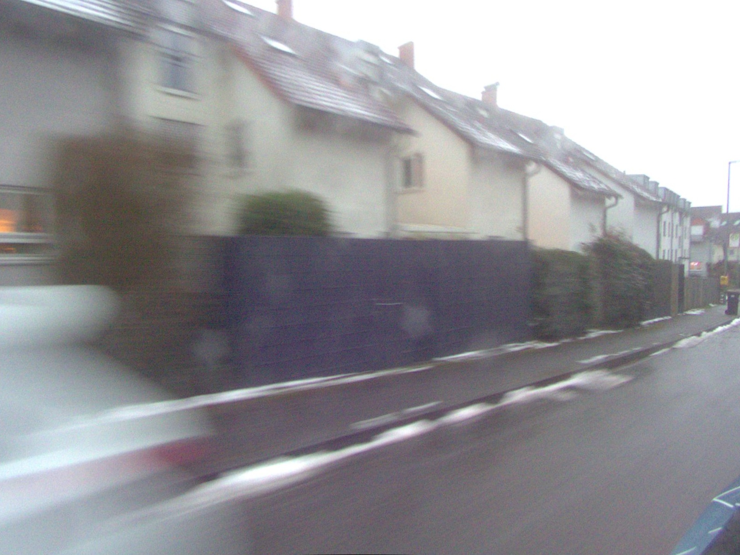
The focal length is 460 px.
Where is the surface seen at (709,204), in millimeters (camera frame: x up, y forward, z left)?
(11794, 77691, -56614)

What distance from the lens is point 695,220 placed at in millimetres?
60961

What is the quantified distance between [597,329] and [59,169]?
10914mm

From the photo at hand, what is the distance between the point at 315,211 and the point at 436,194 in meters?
7.34

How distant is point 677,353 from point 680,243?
52.0 metres

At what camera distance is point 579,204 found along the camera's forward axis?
18.4m

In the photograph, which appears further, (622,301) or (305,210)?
(622,301)

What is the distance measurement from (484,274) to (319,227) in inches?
123

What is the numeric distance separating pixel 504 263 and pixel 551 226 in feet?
41.5

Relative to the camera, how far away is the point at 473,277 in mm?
7897

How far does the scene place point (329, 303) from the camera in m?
5.80

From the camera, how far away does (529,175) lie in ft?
51.7

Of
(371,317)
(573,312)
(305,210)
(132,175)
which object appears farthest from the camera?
(573,312)

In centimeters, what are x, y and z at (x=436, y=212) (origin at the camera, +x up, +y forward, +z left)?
(206, 1501, -216)

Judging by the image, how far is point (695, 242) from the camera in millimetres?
61212

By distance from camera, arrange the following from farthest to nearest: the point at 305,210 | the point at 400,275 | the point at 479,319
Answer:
1. the point at 305,210
2. the point at 479,319
3. the point at 400,275

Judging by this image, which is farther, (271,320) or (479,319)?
(479,319)

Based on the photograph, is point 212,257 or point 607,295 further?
point 607,295

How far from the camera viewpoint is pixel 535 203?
19.2 meters

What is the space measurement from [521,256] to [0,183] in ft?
28.7

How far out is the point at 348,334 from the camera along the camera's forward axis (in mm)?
5985

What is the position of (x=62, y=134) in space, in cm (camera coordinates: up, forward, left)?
(165, 542, 370)

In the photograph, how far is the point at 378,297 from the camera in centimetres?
632
